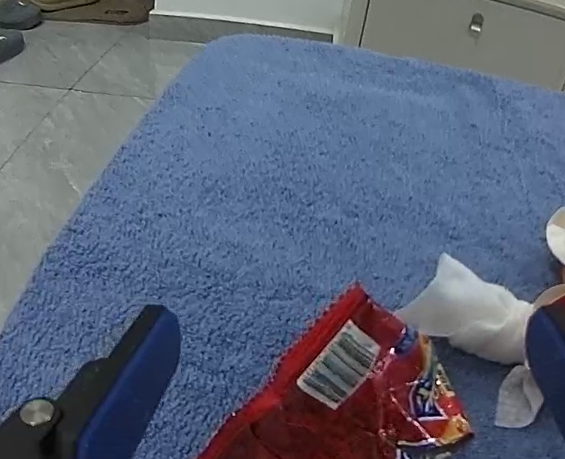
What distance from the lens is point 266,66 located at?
37.6 centimetres

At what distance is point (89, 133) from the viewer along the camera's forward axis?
1.110 m

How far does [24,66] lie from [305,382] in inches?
60.71

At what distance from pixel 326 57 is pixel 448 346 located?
0.910ft

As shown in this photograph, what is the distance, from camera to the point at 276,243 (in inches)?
9.49

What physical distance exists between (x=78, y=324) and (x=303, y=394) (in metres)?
0.112

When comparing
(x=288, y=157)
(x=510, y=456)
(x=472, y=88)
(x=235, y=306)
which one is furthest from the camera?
(x=472, y=88)

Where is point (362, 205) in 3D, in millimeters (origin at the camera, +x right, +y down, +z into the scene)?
(43, -13, 265)

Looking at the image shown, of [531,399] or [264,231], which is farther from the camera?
[264,231]

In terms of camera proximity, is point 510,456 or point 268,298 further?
point 268,298

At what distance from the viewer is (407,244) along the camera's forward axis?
24.5 centimetres

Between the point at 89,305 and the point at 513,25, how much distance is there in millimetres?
1208

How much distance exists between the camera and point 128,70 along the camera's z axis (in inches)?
53.25

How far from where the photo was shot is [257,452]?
0.464 feet

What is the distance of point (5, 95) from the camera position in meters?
1.201

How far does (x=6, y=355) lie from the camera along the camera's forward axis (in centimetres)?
18.0

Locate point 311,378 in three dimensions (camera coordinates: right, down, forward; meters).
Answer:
(0.007, 0.041, 0.132)

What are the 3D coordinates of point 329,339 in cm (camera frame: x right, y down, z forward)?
(1.2, 3.0, 13.0)

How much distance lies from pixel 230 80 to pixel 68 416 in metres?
0.313

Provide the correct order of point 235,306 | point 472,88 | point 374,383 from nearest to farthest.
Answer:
point 374,383
point 235,306
point 472,88

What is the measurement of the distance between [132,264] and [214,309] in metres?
0.046

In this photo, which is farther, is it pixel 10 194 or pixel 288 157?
pixel 10 194

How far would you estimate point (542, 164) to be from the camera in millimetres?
307
